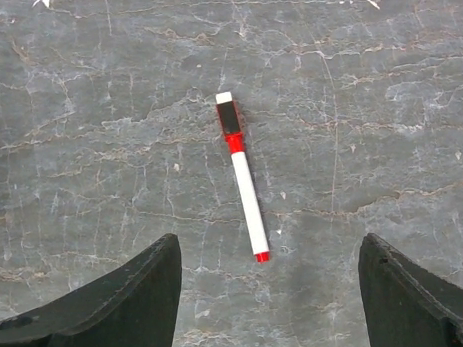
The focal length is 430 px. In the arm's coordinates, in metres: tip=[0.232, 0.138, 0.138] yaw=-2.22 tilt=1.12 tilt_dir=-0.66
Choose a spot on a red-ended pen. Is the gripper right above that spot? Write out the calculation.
Red-ended pen: pixel (229, 119)
Going straight down, the gripper lands at: (269, 266)
Gap right in the image ≈ -0.026 m
Gap up in the image ≈ 0.092 m
Image right, in the arm's axes = (cos(yaw), sin(yaw)) = (cos(-2.22), sin(-2.22)) = (-0.605, -0.797)
Image up, in the arm's axes = (-sin(yaw), cos(yaw)) = (0.797, -0.605)
Move = gap right × image right + gap up × image up = -0.026 × (-0.605, -0.797) + 0.092 × (0.797, -0.605) = (0.089, -0.035) m
Goal = tip + move = (0.232, 0.138) + (0.089, -0.035) = (0.321, 0.103) m
Length of the move = √(0.089² + (-0.035)²) = 0.096 m
Lined up (within 0.02 m)? 0.096 ≥ 0.02, so no
